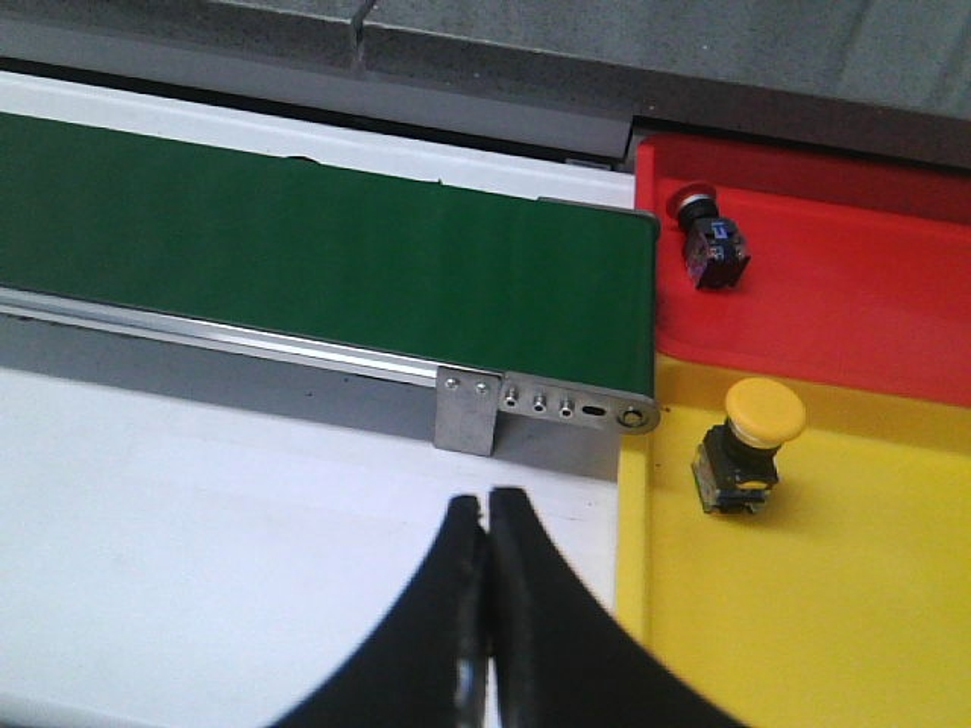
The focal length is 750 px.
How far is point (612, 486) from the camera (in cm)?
41.8
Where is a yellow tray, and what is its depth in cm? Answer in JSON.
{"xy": [817, 610], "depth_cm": 37.1}
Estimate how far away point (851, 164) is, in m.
0.586
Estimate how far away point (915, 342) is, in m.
0.504
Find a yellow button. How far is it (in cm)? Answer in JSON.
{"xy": [766, 413], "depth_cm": 35.7}
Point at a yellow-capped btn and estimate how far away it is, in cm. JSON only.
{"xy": [733, 466], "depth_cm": 38.0}
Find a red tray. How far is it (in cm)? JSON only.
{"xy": [851, 296], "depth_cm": 53.3}
